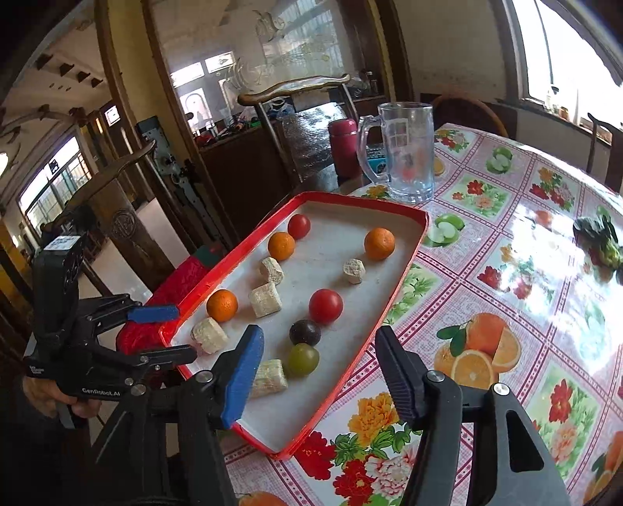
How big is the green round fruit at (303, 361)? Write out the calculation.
Physical span ~ 2.4 cm
Edges: (288, 355), (316, 366)
Span in the image = sqrt((316 - 288)**2 + (366 - 355)**2) = 30 px
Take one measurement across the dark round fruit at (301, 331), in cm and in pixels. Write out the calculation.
Physical span ~ 2.8 cm
Edges: (289, 330), (320, 333)
Span in the image = sqrt((320 - 289)**2 + (333 - 330)**2) = 31 px
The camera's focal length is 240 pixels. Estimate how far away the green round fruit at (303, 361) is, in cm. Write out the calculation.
Depth = focal length * physical span / span in the image = 240 * 2.4 / 30 = 19.2 cm
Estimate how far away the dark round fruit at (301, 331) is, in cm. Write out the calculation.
Depth = focal length * physical span / span in the image = 240 * 2.8 / 31 = 21.7 cm
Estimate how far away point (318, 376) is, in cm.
18.8
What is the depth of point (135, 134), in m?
0.709
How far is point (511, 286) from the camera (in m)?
0.197
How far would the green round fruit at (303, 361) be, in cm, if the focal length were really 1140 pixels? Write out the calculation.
Depth = focal length * physical span / span in the image = 1140 * 2.4 / 30 = 91.2 cm
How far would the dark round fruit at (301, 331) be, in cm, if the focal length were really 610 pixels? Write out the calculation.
Depth = focal length * physical span / span in the image = 610 * 2.8 / 31 = 55.1 cm
